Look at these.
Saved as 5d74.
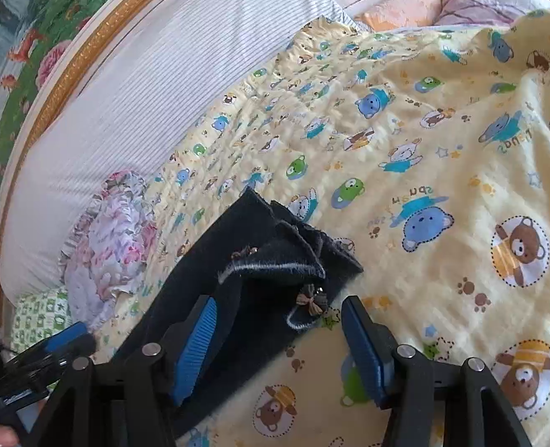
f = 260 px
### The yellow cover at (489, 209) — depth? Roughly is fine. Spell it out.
nine centimetres

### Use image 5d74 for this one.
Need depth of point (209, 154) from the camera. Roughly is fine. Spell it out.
forty-six centimetres

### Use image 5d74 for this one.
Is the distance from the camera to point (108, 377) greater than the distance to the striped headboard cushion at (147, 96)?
no

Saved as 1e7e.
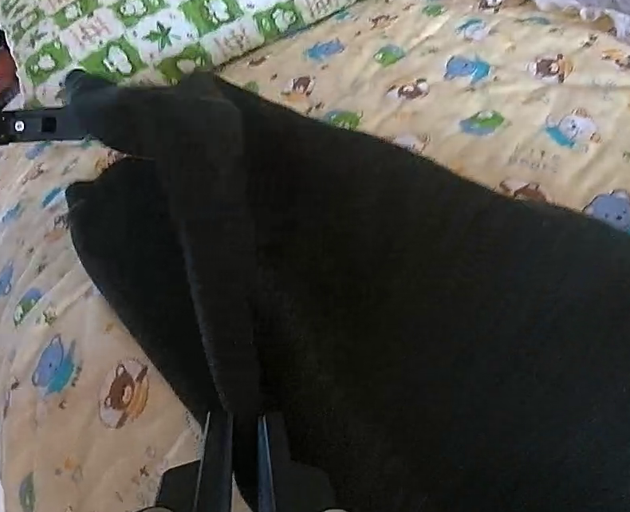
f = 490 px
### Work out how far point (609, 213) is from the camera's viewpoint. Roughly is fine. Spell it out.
nineteen centimetres

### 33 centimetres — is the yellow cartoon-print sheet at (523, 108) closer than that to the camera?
yes

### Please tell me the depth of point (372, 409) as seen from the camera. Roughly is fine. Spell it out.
fifteen centimetres

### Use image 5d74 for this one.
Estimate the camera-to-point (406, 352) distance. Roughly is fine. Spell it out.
seven centimetres

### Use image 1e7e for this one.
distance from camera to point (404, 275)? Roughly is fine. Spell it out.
seventeen centimetres

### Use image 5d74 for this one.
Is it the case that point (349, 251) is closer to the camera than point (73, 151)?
yes

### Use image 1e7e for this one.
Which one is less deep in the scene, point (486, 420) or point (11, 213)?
point (486, 420)

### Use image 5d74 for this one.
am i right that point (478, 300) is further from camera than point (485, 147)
no

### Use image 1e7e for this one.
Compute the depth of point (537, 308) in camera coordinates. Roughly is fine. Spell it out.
fourteen centimetres

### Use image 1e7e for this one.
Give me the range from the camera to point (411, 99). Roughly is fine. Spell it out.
twenty-nine centimetres

